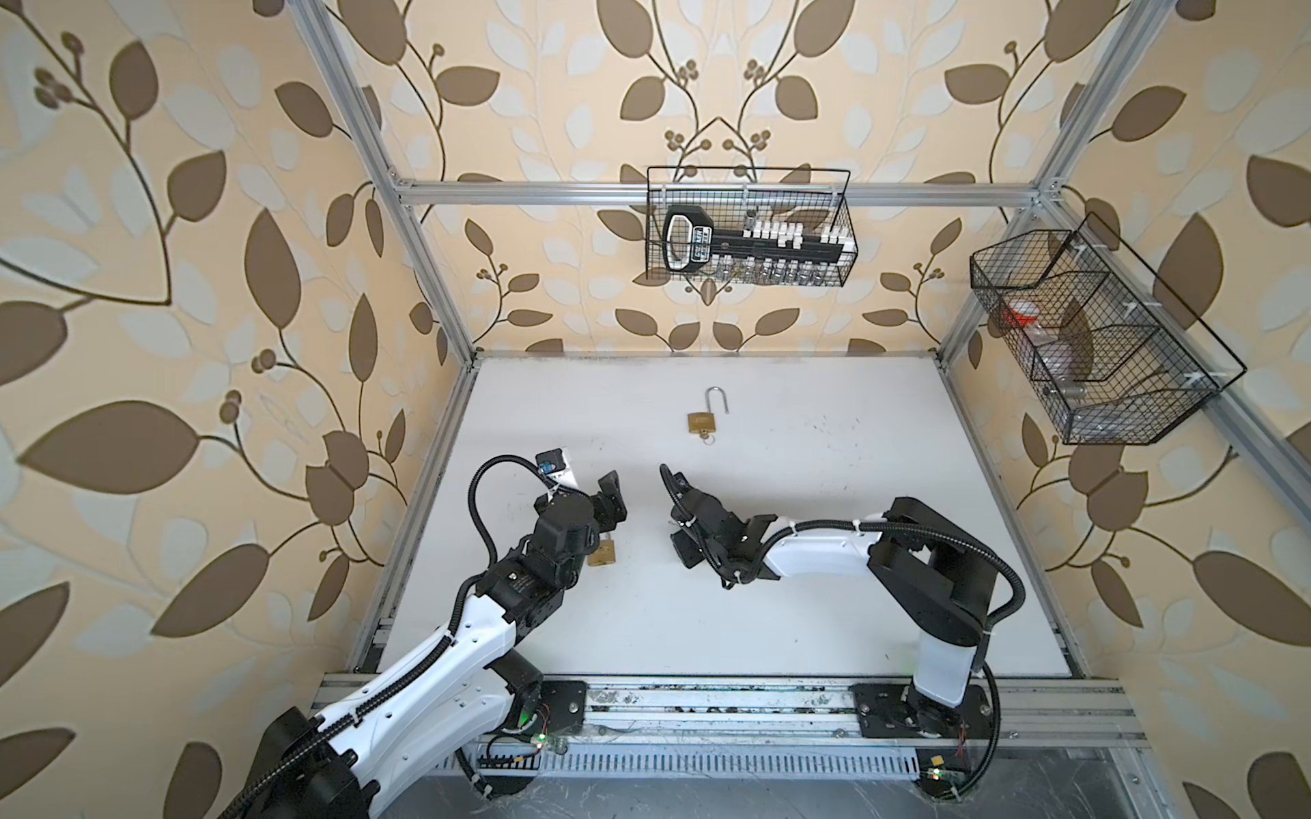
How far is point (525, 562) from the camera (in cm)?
62.0
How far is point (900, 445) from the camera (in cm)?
107.4
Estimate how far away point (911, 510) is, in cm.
52.0
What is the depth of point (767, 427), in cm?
108.6
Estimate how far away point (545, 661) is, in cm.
84.8
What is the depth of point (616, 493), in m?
0.732
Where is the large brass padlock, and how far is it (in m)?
(698, 420), 1.084 m
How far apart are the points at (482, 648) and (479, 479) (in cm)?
25.1
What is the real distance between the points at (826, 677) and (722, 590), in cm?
21.9
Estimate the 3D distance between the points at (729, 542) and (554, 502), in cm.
25.8
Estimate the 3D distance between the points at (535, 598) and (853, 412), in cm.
80.2
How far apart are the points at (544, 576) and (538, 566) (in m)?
0.017
